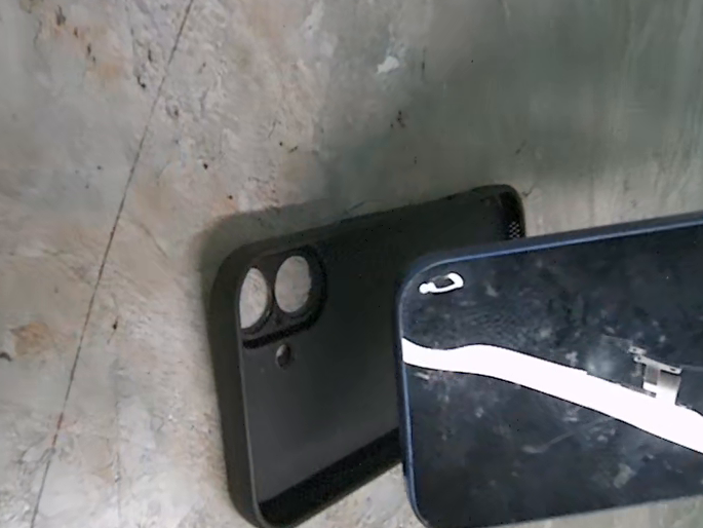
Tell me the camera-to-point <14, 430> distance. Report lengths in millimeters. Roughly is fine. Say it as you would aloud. One hundred thirty-six millimetres
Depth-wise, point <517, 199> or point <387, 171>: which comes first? Point <387, 171>
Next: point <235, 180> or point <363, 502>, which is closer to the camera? Point <235, 180>
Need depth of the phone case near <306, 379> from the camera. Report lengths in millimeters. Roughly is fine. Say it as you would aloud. Two hundred millimetres
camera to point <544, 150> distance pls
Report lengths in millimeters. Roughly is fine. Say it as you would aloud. Three hundred ten millimetres
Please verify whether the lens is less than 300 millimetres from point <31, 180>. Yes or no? Yes
